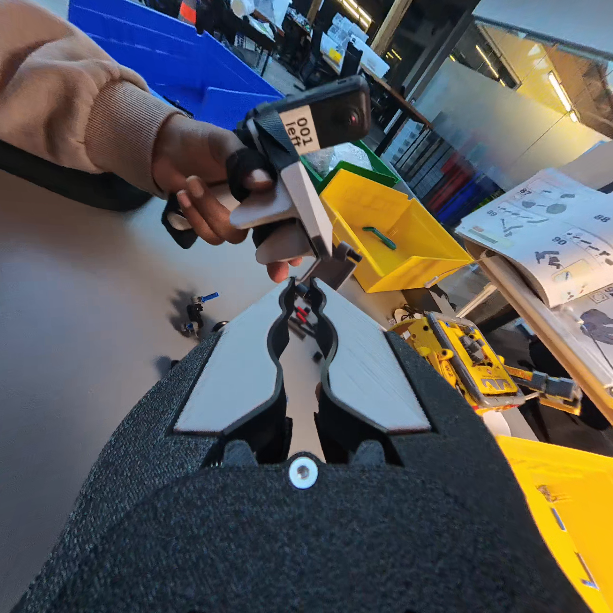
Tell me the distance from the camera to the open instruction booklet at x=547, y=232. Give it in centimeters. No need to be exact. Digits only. 30
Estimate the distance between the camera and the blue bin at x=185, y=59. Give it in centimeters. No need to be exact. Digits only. 53
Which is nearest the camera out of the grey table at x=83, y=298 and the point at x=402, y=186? grey table at x=83, y=298
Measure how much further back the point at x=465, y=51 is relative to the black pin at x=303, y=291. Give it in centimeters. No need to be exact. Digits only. 438
